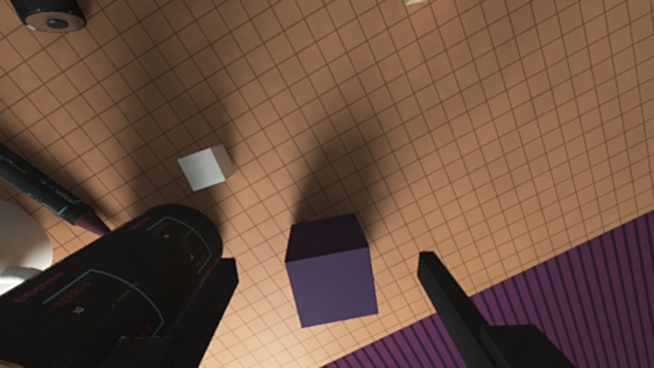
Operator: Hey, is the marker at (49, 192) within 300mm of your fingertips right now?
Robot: Yep
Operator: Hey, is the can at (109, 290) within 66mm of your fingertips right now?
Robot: Nope
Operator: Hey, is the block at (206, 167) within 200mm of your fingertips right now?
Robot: Yep
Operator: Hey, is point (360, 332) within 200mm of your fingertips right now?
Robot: Yep
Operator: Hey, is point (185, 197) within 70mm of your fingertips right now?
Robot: Nope
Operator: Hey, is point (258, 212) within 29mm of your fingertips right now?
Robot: Nope
